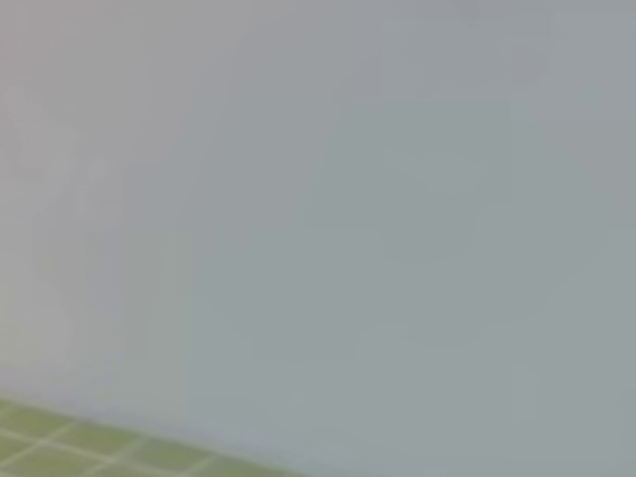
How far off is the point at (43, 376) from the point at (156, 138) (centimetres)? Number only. 17.3
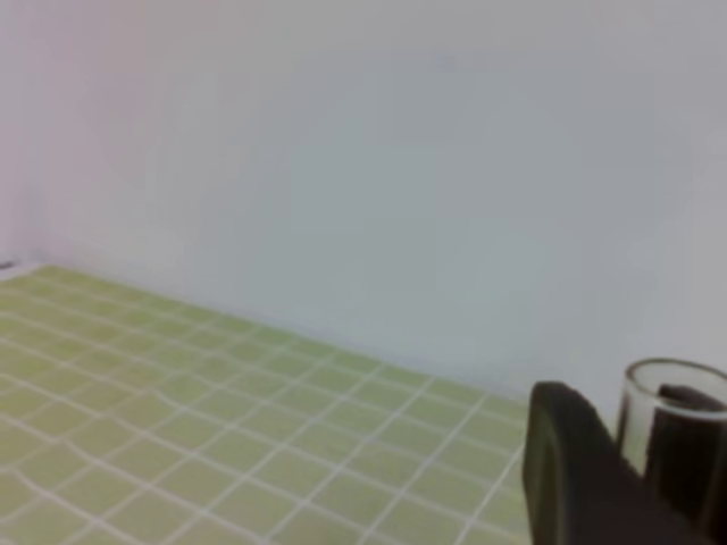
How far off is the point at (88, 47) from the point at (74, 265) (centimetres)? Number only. 25.5
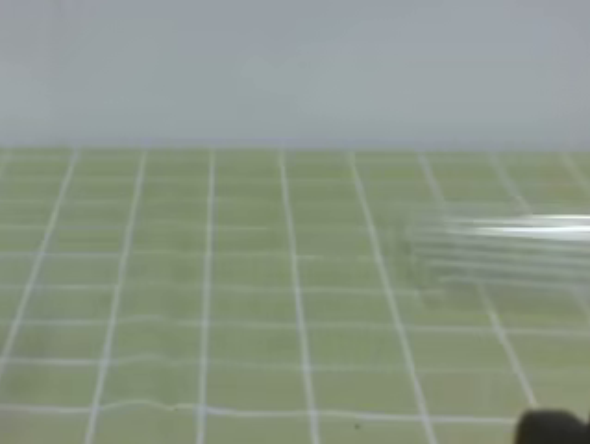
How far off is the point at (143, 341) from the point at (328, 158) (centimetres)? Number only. 29.0
